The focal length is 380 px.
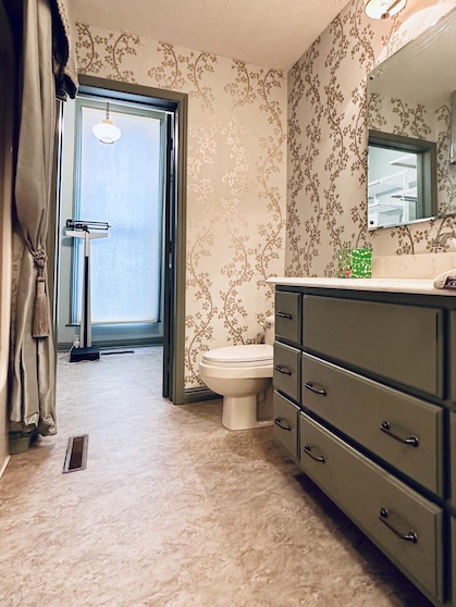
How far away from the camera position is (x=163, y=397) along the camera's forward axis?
2.85m

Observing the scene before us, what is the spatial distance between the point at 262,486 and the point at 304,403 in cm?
44

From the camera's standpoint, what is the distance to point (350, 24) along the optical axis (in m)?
1.95

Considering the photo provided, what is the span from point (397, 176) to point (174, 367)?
1811 millimetres

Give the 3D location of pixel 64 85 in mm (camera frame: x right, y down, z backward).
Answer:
(-832, -1127, -1923)

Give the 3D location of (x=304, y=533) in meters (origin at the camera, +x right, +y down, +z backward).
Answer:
(0.27, 0.77, -1.38)

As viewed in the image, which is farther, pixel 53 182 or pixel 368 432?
pixel 53 182

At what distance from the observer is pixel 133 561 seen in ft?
4.22

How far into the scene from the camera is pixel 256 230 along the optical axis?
275cm

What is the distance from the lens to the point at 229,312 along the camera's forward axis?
2.75 meters

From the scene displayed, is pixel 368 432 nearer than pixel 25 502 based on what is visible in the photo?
Yes

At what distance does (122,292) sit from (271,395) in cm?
279

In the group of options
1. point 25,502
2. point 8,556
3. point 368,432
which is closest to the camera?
point 368,432

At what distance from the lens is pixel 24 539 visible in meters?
1.41

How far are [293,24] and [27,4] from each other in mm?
1512

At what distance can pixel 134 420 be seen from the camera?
2.45m

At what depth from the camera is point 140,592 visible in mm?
1171

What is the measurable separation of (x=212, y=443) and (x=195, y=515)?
1.96 ft

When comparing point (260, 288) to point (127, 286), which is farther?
point (127, 286)

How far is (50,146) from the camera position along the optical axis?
6.06 ft

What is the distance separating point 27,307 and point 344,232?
1.69 m

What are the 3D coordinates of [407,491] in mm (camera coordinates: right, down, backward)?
(448, 458, -970)

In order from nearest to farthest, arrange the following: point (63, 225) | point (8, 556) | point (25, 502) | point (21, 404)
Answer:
point (8, 556) → point (25, 502) → point (21, 404) → point (63, 225)
